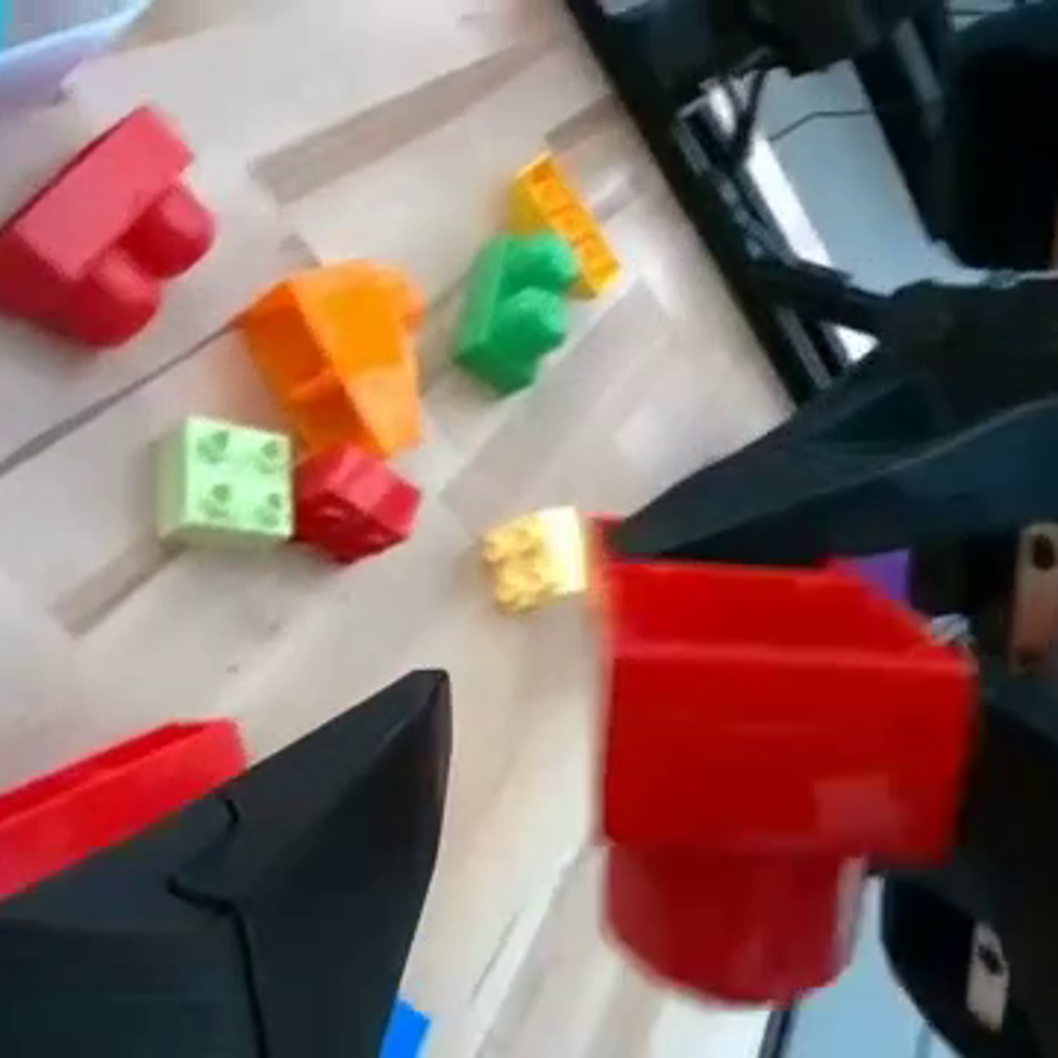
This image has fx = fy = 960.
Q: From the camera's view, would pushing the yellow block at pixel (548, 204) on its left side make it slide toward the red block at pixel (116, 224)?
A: No.
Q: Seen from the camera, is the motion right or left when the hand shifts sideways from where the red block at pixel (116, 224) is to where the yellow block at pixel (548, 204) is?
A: Right.
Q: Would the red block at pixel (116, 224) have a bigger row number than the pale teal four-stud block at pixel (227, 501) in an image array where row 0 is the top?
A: No.
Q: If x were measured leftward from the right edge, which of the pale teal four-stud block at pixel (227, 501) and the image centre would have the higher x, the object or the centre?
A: The object.
